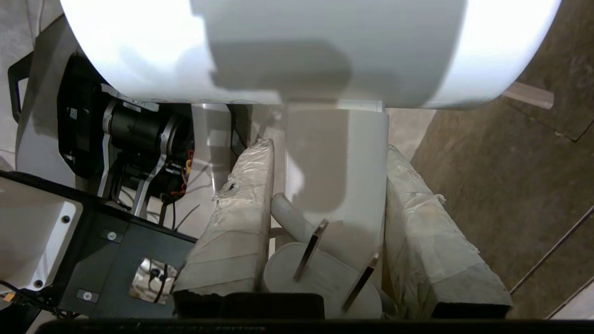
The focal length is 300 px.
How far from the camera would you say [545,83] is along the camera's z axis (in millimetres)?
469

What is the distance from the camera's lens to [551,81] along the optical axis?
461mm

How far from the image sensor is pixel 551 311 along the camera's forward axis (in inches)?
15.43

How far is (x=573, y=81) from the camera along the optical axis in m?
0.43

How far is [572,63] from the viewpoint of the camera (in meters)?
0.44
